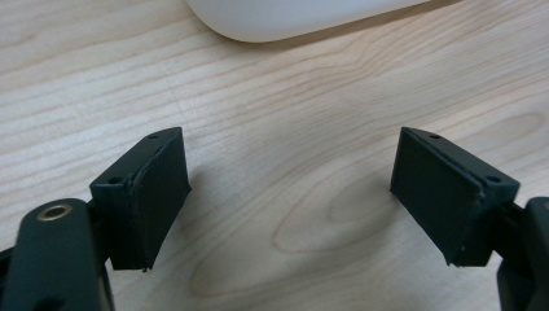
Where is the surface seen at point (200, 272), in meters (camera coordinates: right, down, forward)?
(-0.025, 0.041, 0.097)

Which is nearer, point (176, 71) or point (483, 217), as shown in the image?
point (483, 217)

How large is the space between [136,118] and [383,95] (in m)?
0.10

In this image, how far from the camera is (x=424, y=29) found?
0.14 metres

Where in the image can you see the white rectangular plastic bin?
(285,16)

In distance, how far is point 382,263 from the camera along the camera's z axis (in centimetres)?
10.2

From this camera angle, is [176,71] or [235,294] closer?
[235,294]

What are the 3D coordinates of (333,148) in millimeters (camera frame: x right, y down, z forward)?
(24, -3, 114)

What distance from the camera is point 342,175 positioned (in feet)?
0.36

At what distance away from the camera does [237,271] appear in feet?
0.32

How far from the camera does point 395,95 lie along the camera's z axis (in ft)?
0.41

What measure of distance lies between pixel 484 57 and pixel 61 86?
0.19m

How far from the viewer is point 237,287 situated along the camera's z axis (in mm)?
96

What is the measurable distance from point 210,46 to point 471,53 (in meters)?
0.13

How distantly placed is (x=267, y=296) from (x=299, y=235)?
0.02m

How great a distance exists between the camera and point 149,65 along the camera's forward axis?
12.1 centimetres

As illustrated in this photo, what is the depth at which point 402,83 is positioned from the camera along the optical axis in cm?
12.8

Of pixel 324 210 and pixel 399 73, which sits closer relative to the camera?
pixel 324 210
